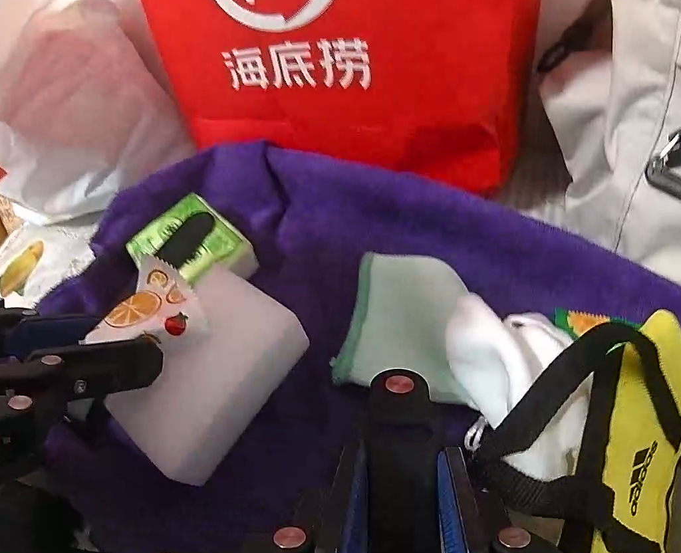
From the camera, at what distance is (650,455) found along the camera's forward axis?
88 mm

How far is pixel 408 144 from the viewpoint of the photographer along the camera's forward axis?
0.213 meters

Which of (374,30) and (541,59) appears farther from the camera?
(541,59)

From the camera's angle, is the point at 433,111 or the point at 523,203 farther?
the point at 523,203

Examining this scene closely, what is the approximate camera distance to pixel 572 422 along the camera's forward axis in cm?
9.1

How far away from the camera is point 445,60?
169 mm

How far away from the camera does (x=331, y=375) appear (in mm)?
172

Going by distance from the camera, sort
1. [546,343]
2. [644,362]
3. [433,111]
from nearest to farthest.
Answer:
[644,362]
[546,343]
[433,111]

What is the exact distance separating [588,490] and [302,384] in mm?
123

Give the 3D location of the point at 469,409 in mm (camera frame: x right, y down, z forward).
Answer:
(51, 52, 151)

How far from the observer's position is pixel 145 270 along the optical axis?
17.7 centimetres

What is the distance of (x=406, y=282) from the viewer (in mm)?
183

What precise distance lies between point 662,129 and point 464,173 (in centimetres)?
10.9

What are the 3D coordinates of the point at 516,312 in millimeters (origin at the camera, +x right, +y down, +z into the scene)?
(82, 15, 179)

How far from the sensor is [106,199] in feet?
0.953

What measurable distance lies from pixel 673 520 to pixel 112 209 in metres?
0.327

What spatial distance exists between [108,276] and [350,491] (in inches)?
7.57

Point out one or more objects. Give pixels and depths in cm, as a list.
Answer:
- black strap [549, 494]: 7.9 cm
- sock [406, 316]: 17.2 cm
